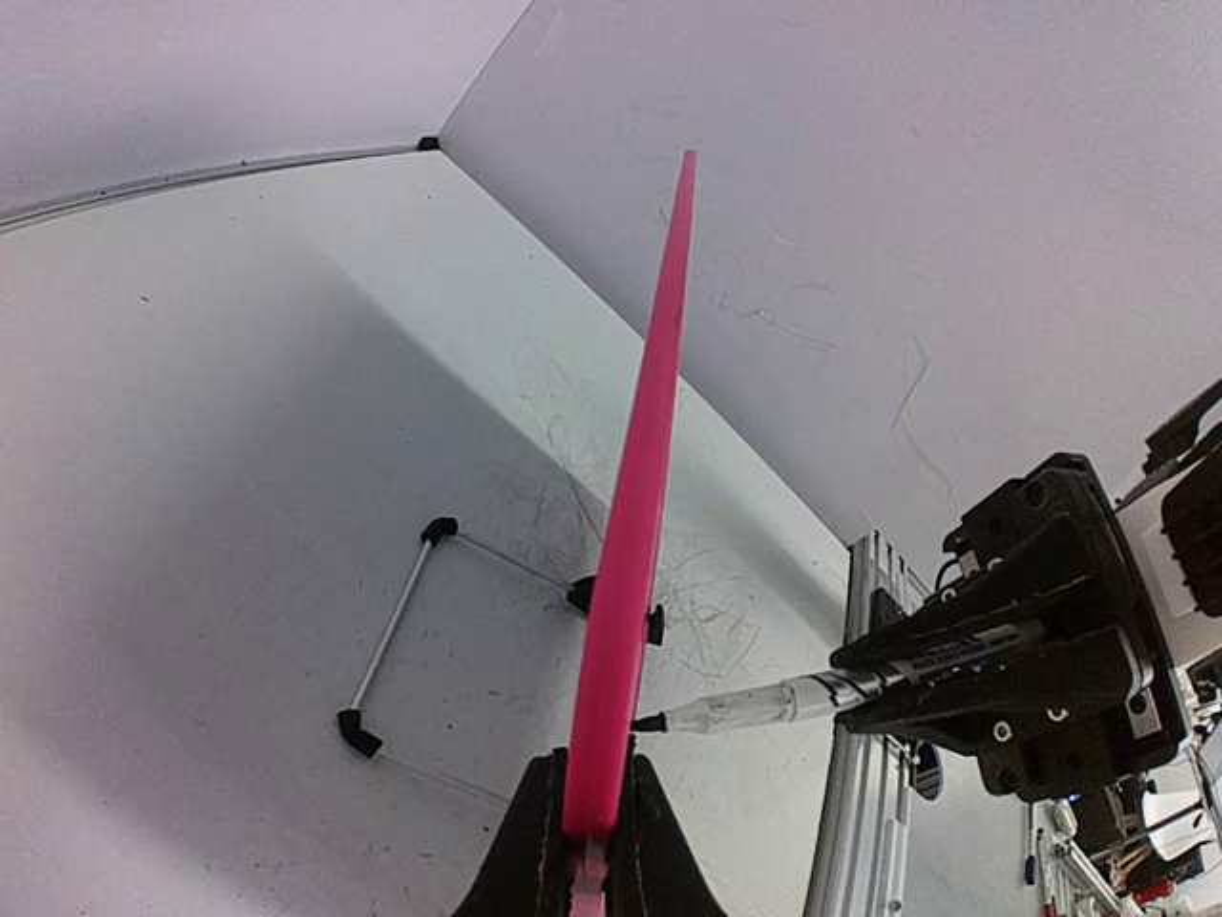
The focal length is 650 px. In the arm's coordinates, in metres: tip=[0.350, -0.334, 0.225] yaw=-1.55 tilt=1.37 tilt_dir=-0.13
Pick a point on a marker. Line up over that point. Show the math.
Marker: at (799, 698)
Spot straight below the gripper: (286, 894)
Error right in the picture: about 0.049 m
Error up in the picture: about 0.024 m
Picture right, in the arm's axes = (cos(yaw), sin(yaw)) = (cos(-1.55), sin(-1.55)) = (0.021, -1.000)
Picture up, in the arm's axes = (-sin(yaw), cos(yaw)) = (1.000, 0.021)
Move = error right * picture right + error up * picture up = 0.049 * (0.021, -1.000) + 0.024 * (1.000, 0.021) = (0.025, -0.048) m
Target = tip + move = (0.350, -0.334) + (0.025, -0.048) = (0.375, -0.382) m
Distance to move = sqrt(0.025^2 + (-0.048)^2) = 0.054 m
Lined up to begin with (within 0.02 m)? 0.054 >= 0.02, so no
